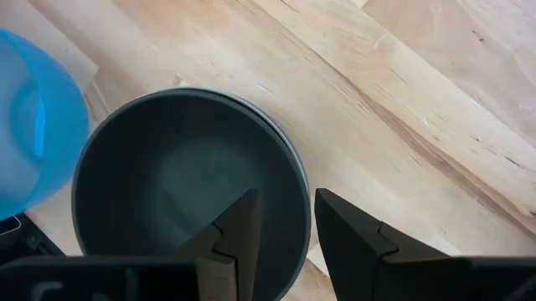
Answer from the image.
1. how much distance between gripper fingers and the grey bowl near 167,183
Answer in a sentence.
The grey bowl near 167,183 lies roughly 13.1 centimetres from the fingertips.
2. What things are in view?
Dark round dish, blue container, black gripper fingers, wooden surface
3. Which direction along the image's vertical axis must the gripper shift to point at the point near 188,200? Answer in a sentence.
From the wrist cam's viewpoint, getting the tool on the point near 188,200 means going down.
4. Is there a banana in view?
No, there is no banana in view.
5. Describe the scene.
A dark, round bowl-like dish sits on a light wooden surface, with a translucent blue container partly visible at the left edge. Black gripper fingers reach in from the bottom, overlapping the dark dish.
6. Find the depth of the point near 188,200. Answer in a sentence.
From the viewpoint of this photo, the point near 188,200 is 21.3 centimetres away.
